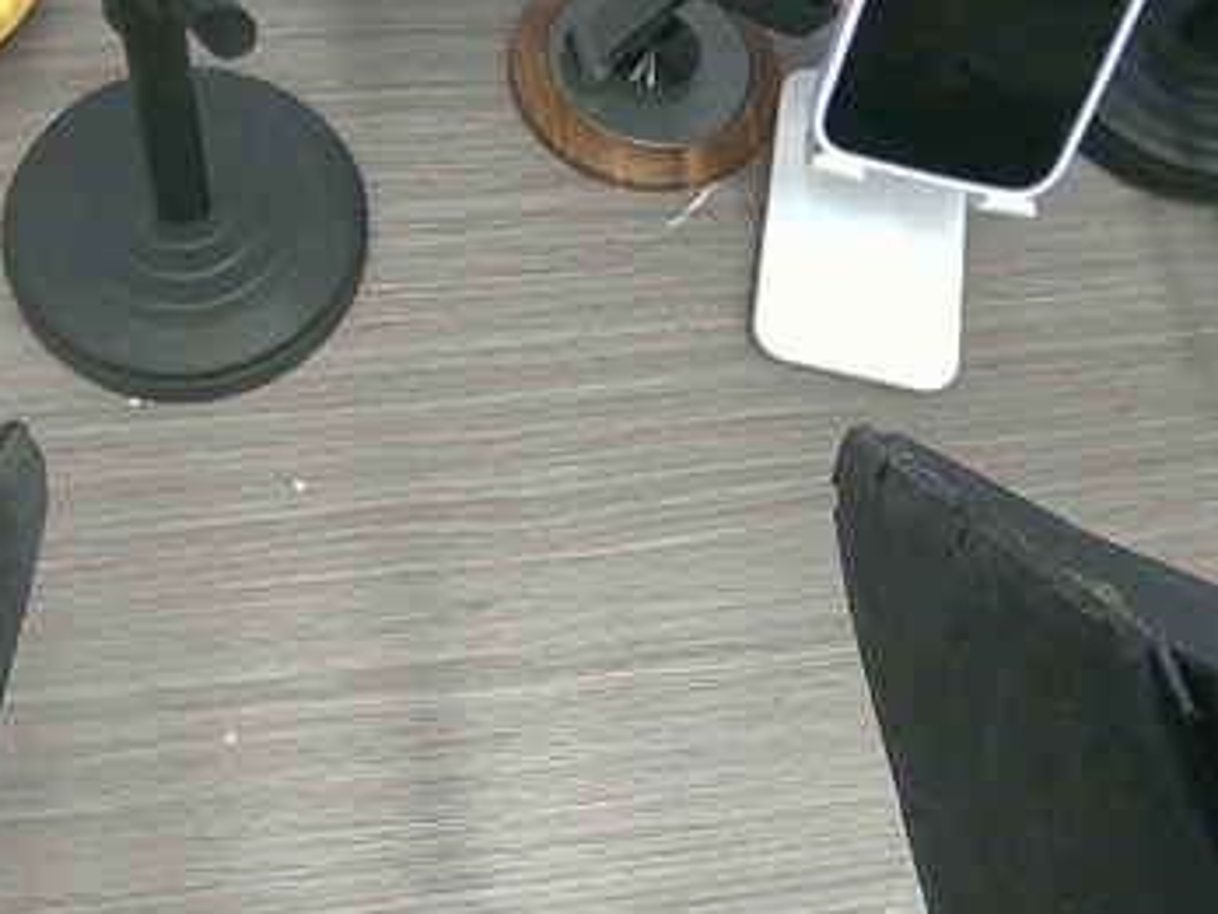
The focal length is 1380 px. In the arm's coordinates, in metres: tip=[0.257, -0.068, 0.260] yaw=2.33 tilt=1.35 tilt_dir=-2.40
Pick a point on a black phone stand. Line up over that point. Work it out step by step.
Black phone stand: pixel (190, 225)
Spot straight below the gripper: (373, 765)
Error right in the image ≈ -0.059 m
Error up in the image ≈ 0.151 m
Image right, in the arm's axes = (cos(yaw), sin(yaw)) = (cos(2.33), sin(2.33)) = (-0.688, 0.725)
Image up, in the arm's axes = (-sin(yaw), cos(yaw)) = (-0.725, -0.688)
Move = error right · image right + error up · image up = -0.059 · (-0.688, 0.725) + 0.151 · (-0.725, -0.688) = (-0.069, -0.147) m
Target = tip + move = (0.257, -0.068) + (-0.069, -0.147) = (0.188, -0.215) m
Distance to move = √((-0.069)² + (-0.147)²) = 0.162 m
Lined up to begin with (within 0.02 m)? 0.162 ≥ 0.02, so no
